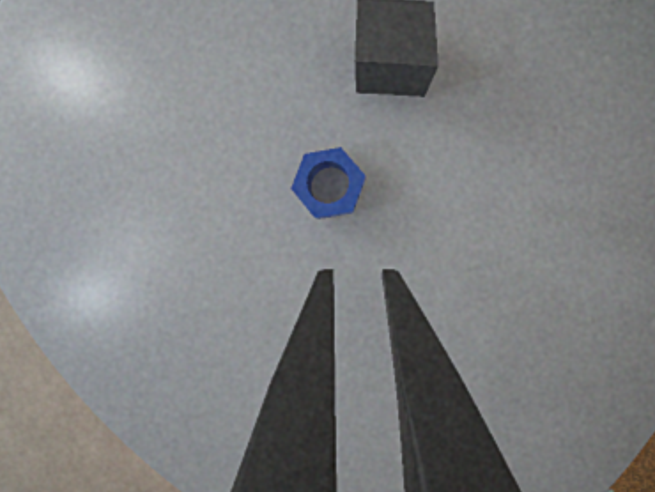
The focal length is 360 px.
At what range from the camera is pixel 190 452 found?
0.201 metres

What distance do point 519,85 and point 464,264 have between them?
111mm

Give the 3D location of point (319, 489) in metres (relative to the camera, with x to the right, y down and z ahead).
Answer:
(-0.002, 0.049, 0.060)

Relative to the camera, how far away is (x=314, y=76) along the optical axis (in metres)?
0.185

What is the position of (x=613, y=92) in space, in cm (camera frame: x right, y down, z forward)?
(19.1, -9.6, 16.7)

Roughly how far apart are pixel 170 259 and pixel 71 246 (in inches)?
3.40

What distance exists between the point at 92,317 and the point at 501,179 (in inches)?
10.69

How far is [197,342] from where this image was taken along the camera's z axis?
0.645 feet

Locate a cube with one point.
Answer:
(395, 46)

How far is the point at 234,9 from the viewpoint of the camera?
0.188m

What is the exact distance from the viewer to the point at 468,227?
0.592 feet

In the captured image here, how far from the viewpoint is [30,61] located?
208 mm

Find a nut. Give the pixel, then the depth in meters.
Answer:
[315,161], 0.170 meters

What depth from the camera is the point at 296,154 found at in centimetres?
18.8

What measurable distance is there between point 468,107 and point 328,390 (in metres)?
0.167

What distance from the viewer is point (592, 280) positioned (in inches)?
6.83
